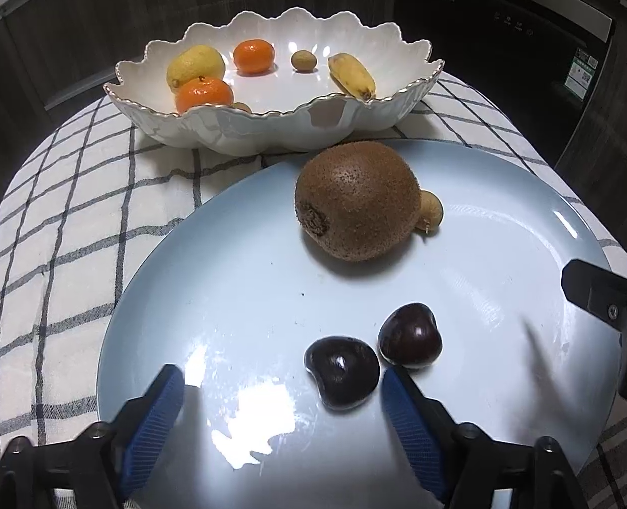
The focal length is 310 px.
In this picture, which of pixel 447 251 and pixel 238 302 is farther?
pixel 447 251

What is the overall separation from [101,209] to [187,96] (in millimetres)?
111

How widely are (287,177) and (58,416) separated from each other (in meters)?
0.19

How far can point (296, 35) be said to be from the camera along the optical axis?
30.9 centimetres

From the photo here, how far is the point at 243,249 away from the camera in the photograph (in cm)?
16.0

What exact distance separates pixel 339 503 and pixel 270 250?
127 millimetres

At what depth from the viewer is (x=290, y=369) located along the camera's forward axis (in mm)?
128

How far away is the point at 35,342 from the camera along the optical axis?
0.413 feet

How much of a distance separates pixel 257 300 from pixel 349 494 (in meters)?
0.10

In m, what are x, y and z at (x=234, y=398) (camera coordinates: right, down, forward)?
(-0.033, 0.061, 0.118)

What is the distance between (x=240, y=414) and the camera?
0.11m

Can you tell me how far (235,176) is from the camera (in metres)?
0.21

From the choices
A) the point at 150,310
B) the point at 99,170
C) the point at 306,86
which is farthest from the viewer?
the point at 306,86

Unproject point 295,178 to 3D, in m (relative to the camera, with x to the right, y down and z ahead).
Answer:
(-0.010, -0.045, 0.179)

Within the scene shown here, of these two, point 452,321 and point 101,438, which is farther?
point 452,321

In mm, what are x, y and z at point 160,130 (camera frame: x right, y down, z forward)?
(-94, -81, 167)

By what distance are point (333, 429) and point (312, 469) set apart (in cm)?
1.9

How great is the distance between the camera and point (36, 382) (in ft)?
0.36

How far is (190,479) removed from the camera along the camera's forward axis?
90 millimetres

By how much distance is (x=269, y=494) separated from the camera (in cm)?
9.4

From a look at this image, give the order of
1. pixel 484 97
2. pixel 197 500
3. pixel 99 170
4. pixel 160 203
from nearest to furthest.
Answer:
pixel 197 500 → pixel 160 203 → pixel 99 170 → pixel 484 97

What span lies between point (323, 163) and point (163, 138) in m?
0.12

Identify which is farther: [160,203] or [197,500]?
[160,203]
